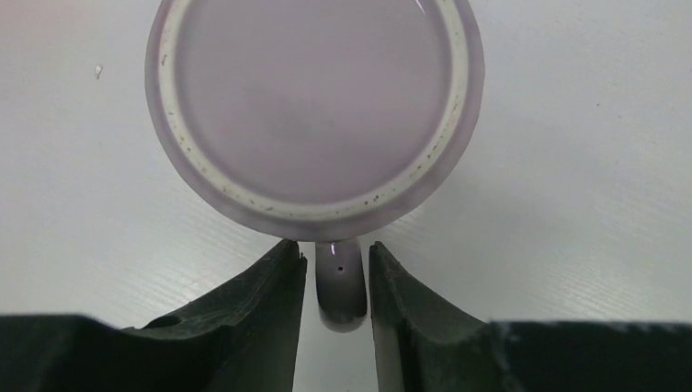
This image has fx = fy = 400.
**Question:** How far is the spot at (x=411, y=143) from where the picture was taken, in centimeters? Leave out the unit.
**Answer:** 11.5

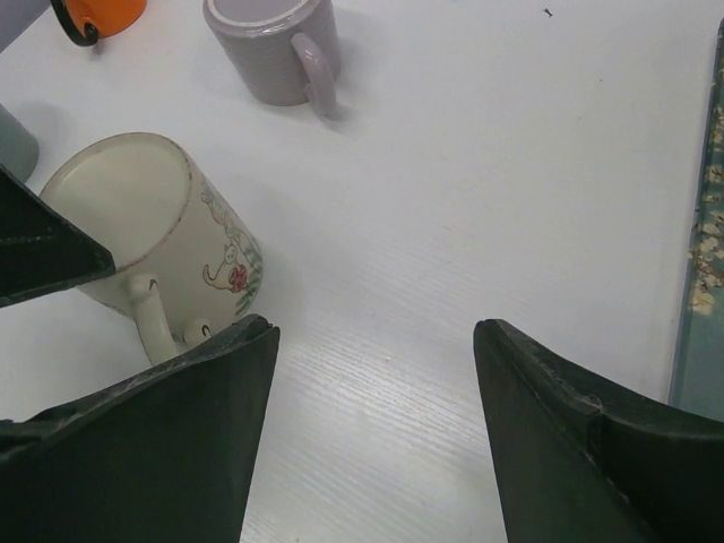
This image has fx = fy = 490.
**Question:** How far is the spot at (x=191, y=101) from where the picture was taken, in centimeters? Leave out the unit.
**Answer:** 46.5

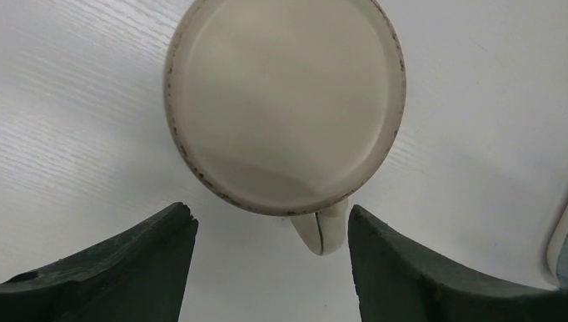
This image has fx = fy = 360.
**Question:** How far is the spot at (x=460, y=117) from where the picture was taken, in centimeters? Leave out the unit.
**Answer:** 29.9

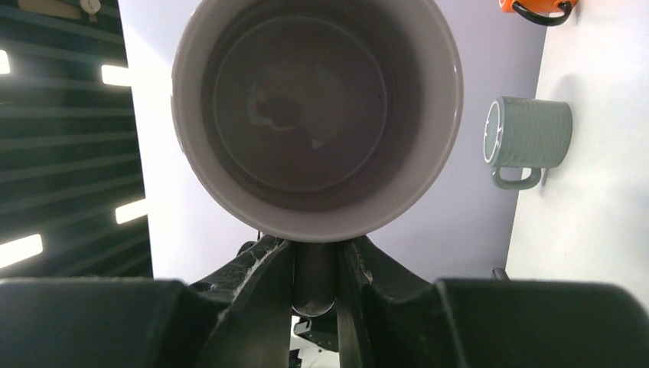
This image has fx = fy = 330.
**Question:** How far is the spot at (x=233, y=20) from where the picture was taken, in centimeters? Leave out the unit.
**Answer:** 10.3

